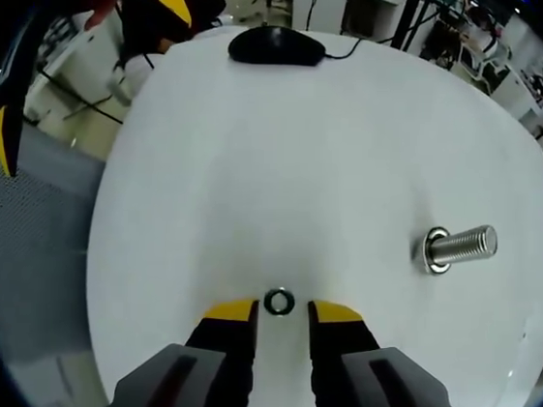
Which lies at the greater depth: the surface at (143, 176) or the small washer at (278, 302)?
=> surface at (143, 176)
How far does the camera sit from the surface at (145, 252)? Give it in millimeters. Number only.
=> 131
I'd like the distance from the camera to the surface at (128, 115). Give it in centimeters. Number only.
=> 17.9
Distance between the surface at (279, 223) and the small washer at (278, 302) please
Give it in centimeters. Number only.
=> 5.1
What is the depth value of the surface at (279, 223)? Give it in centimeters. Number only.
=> 13.5
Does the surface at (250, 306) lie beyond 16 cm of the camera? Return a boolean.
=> false
